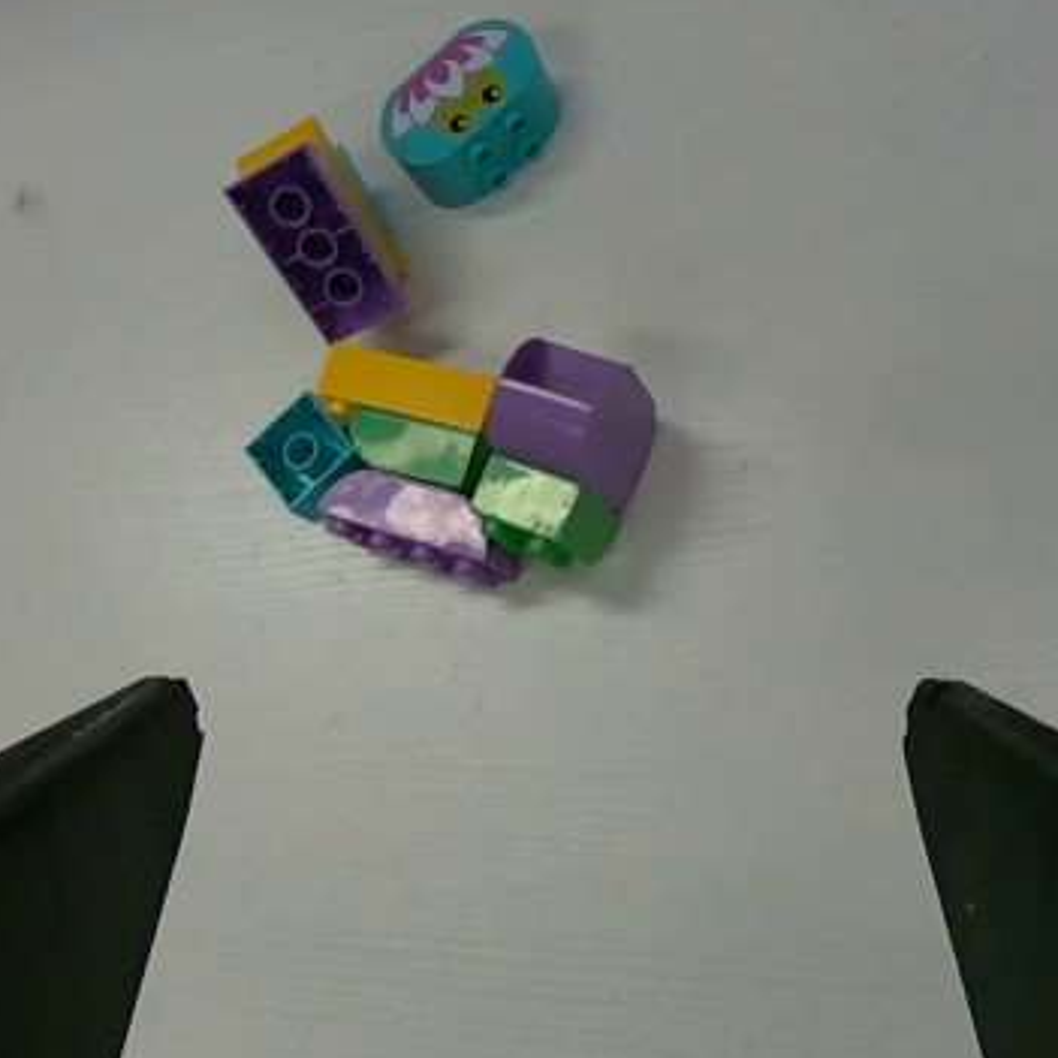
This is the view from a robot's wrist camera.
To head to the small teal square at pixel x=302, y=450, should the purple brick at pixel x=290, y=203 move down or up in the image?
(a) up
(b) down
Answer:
(b) down
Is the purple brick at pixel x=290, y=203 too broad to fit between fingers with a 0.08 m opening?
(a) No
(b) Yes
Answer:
(a) No
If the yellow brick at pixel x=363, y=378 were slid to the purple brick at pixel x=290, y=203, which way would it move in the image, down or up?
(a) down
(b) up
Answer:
(b) up
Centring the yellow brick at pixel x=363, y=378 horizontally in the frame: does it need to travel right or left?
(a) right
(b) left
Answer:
(a) right
